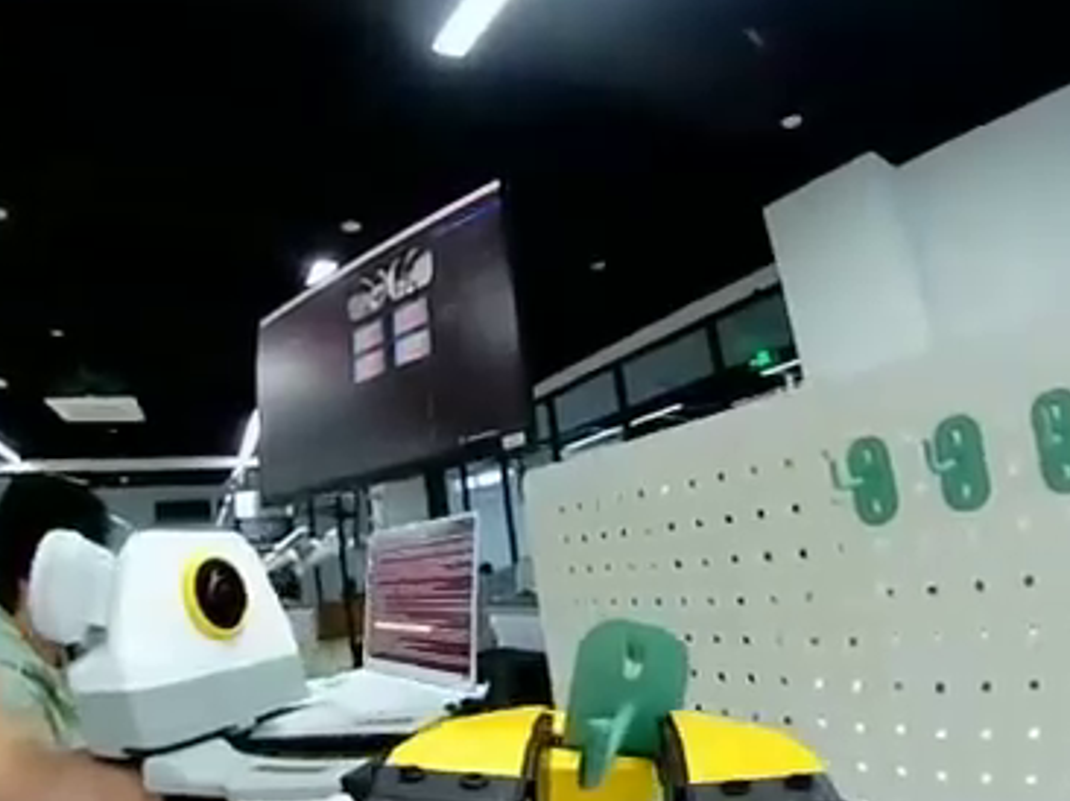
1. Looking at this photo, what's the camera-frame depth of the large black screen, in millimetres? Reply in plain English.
Relative to the camera, the large black screen sits at a depth of 808 mm.
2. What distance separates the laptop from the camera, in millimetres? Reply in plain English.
The laptop appears at a camera distance of 878 mm.
